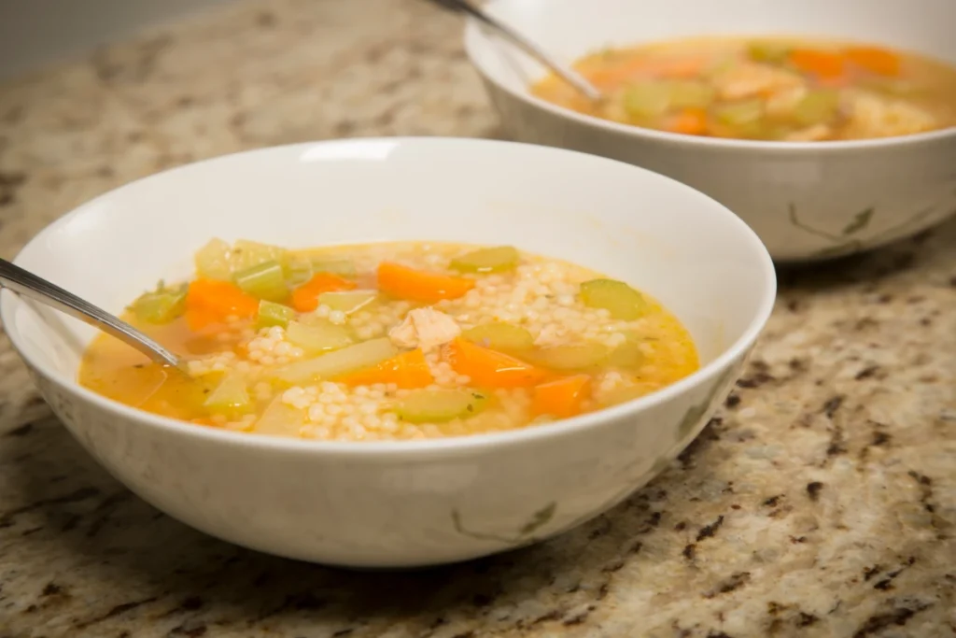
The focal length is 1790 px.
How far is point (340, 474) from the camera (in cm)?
35.4
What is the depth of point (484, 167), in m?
0.505
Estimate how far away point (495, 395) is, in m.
0.426
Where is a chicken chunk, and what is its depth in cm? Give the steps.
Location: (754, 80)
Edge pixels: (714, 83), (800, 78)
Span in the image = sqrt((800 - 714)**2 + (83 - 78)**2) = 86 px
Real span ~ 2.9 cm
Depth = focal length * real span / span in the image = 1790 * 2.9 / 86 = 60.4 cm
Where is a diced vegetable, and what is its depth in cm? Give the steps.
Location: (336, 362)
Edge pixels: (273, 376), (396, 347)
Span in the image = sqrt((396 - 273)**2 + (376 - 347)**2) = 126 px
Real span ~ 3.1 cm
Depth = focal length * real span / span in the image = 1790 * 3.1 / 126 = 44.0 cm
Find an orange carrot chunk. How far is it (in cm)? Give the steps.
Location: (491, 366)
Edge pixels: (444, 352), (543, 380)
Span in the image = sqrt((543 - 444)**2 + (380 - 352)**2) = 103 px
Real span ~ 2.5 cm
Depth = focal length * real span / span in the image = 1790 * 2.5 / 103 = 43.4 cm
